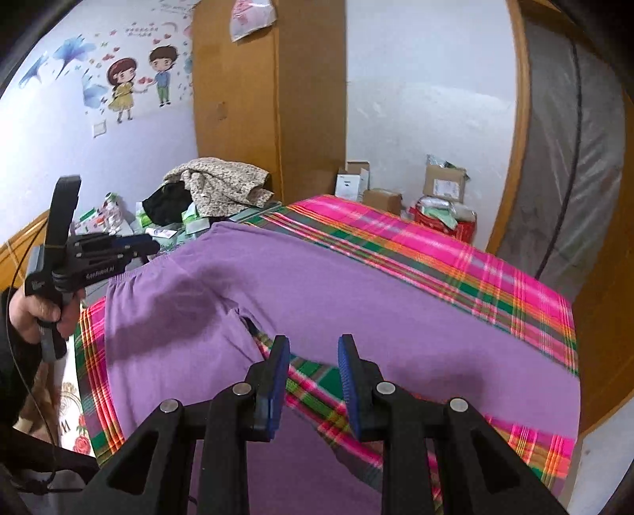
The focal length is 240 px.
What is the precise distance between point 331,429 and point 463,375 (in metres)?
0.167

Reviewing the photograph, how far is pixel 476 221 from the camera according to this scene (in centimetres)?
102.9

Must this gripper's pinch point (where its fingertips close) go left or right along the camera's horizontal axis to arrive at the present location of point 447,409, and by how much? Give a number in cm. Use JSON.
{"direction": "right", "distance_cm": 4.3}

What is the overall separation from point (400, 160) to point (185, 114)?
1395 mm

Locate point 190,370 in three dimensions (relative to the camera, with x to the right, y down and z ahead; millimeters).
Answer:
(-148, 110, 248)

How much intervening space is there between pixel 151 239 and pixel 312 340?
9.40 inches

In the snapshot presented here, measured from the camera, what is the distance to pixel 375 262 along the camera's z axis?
430 mm

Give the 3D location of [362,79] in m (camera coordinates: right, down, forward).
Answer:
(0.272, -1.127, 1.024)

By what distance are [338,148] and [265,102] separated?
57.4 cm

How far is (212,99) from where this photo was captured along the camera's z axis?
3.348ft

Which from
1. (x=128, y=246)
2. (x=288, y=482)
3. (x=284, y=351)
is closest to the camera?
(x=284, y=351)

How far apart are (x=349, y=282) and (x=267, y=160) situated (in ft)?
2.999

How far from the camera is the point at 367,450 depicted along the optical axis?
185mm

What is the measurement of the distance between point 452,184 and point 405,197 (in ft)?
1.119

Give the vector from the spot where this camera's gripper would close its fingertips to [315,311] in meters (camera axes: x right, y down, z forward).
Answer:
(-0.001, 0.008, 0.196)

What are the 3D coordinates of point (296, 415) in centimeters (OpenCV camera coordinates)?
(-1.7, 13.0, 20.4)

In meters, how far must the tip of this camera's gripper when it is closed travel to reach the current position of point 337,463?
0.132

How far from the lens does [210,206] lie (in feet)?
2.718

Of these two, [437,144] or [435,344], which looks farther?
[437,144]

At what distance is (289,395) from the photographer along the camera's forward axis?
237 mm

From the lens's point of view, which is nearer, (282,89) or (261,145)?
(282,89)

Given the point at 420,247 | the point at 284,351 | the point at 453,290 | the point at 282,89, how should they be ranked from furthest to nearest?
1. the point at 282,89
2. the point at 420,247
3. the point at 453,290
4. the point at 284,351

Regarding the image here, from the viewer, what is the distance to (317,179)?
1.280 meters

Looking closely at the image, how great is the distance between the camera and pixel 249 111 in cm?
92.9

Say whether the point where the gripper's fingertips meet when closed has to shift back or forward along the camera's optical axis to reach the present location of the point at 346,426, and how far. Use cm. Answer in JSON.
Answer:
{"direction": "forward", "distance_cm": 7.9}

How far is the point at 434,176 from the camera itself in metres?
0.999
